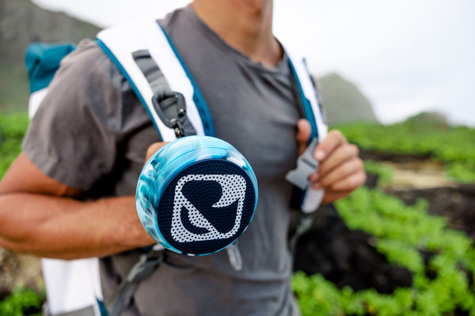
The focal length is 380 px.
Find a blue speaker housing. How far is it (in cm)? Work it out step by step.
Pixel: (195, 194)
Opposite edges: (145, 227), (246, 161)
Size in pixels = sqrt((246 - 145)^2 + (227 - 161)^2) = 121 px
True size ≈ 11.4 cm
Distance from the camera = focal length * true size / size in pixels = 380 * 11.4 / 121 = 35.8 cm
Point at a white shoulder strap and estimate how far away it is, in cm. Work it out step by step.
Pixel: (312, 117)
Opposite edges: (301, 57), (317, 207)
Size in pixels = sqrt((317 - 301)^2 + (207 - 57)^2) = 151 px
True size ≈ 24.8 cm
Distance from the camera = focal length * true size / size in pixels = 380 * 24.8 / 151 = 62.4 cm
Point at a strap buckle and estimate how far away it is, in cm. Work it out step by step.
Pixel: (172, 110)
Opposite edges: (159, 92), (184, 135)
Size in pixels = sqrt((184 - 159)^2 + (135 - 92)^2) = 50 px
True size ≈ 5.8 cm
Distance from the camera = focal length * true size / size in pixels = 380 * 5.8 / 50 = 44.1 cm
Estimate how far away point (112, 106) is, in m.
0.476
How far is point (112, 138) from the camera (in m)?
0.483
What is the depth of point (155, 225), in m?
0.349
